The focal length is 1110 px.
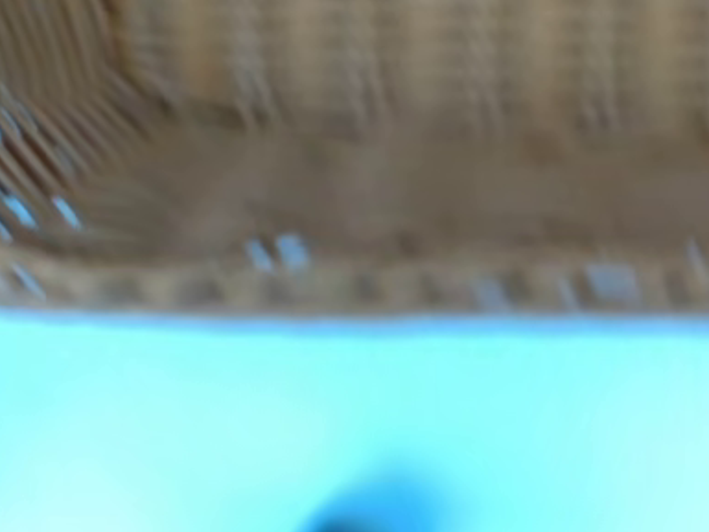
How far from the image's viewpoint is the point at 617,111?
245 millimetres

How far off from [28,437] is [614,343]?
0.139 m

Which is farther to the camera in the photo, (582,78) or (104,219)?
(582,78)

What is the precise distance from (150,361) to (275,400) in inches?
1.23

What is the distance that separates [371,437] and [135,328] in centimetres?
6.1

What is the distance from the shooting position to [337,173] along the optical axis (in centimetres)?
22.4

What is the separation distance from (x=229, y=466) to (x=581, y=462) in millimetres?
82

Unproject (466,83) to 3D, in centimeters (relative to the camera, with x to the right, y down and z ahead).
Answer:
(2.4, -3.9, 24.7)

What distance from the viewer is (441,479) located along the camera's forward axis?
0.854 feet

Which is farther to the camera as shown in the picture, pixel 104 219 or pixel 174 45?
pixel 174 45

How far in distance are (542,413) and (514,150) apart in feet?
0.205

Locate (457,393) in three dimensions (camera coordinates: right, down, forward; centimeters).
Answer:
(2.4, 2.9, 25.8)

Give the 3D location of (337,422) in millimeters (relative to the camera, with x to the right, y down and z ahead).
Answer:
(-4, 37, 260)

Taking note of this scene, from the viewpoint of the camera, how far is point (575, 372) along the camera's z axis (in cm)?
25.7

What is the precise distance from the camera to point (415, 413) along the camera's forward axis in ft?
0.849

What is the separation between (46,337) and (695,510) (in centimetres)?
15.6

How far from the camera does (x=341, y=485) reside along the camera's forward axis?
261 millimetres

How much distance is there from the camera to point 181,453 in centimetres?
26.1

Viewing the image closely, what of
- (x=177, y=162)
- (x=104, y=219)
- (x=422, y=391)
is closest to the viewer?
(x=104, y=219)

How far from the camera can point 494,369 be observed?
0.257 m

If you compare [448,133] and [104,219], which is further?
[448,133]

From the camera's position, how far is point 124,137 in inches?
9.14

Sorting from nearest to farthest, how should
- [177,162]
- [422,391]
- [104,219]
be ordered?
[104,219]
[177,162]
[422,391]
